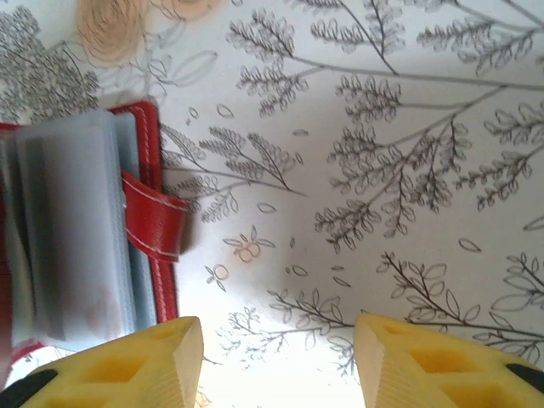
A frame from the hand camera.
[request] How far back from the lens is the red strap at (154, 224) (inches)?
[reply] Around 4.4 inches.
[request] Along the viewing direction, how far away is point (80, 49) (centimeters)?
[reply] Somewhere near 14.2 centimeters.
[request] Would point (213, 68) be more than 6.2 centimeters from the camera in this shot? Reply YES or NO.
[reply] YES
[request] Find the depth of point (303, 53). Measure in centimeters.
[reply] The depth is 10.3 centimeters.
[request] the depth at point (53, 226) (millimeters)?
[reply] Depth: 122 millimeters.
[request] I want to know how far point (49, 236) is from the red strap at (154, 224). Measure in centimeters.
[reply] Just about 4.6 centimeters.
